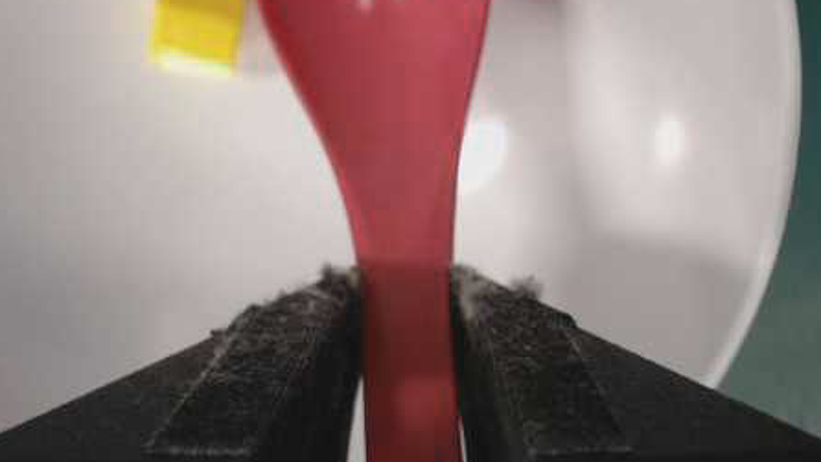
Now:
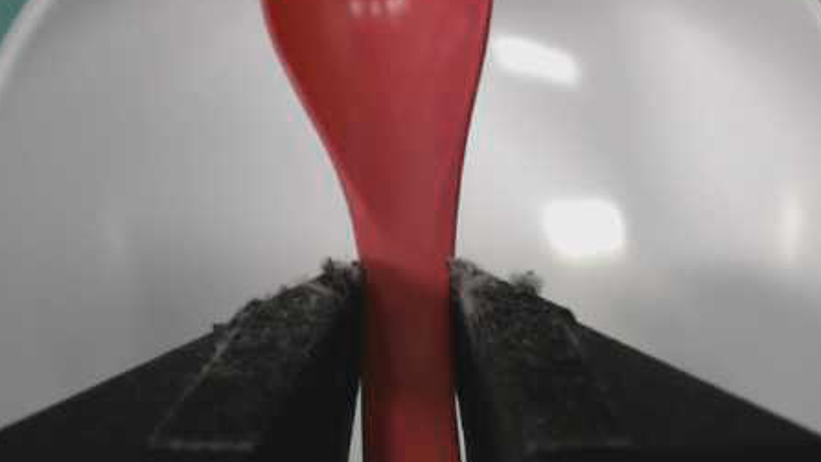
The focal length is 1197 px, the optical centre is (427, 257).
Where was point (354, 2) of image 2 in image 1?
moved
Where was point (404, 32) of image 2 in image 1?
moved
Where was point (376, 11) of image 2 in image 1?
moved
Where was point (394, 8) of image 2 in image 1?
moved
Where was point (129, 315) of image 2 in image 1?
out of view
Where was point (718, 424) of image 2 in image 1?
on the gripper
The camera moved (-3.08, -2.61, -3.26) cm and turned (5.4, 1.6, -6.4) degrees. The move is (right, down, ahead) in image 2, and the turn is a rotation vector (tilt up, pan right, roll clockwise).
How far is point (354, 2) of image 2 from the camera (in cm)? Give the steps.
In image 1: it moved, so can't triangulate
Depth ≈ 17.5 cm
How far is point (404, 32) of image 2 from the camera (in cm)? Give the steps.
In image 1: it moved, so can't triangulate
Depth ≈ 17.5 cm
